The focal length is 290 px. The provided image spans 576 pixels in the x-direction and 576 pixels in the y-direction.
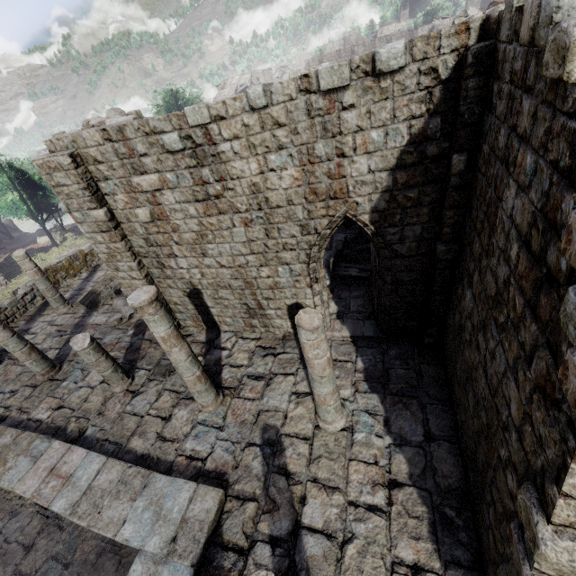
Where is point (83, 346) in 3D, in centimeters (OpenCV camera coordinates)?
(-578, 164, 812)

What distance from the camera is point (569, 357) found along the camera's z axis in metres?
2.17

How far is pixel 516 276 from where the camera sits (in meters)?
3.28

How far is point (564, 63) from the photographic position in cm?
216

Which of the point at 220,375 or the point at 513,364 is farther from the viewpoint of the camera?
the point at 220,375

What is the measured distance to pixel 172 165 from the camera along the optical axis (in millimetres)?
7113

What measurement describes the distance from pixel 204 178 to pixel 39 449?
8.41 meters

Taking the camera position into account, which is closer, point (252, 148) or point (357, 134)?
point (357, 134)

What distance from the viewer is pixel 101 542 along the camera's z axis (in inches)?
246

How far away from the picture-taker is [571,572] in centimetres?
254

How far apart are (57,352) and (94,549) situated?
26.6ft

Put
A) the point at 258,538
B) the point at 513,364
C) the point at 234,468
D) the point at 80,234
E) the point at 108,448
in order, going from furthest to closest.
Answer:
the point at 80,234 → the point at 108,448 → the point at 234,468 → the point at 258,538 → the point at 513,364

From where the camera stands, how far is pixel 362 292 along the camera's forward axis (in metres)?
10.6

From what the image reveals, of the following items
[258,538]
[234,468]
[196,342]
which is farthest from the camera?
[196,342]

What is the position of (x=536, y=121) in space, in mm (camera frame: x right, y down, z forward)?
(2466, -1654, 2854)

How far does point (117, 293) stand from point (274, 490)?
12.7 m

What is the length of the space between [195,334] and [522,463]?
32.1 feet

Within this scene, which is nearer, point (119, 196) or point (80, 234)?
point (119, 196)

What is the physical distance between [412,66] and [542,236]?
3902 mm

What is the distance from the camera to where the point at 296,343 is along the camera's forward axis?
30.9 feet

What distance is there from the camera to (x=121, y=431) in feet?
26.3

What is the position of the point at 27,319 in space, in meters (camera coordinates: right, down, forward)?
(-13.01, 1.60, 14.38)

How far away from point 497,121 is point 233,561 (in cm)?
845
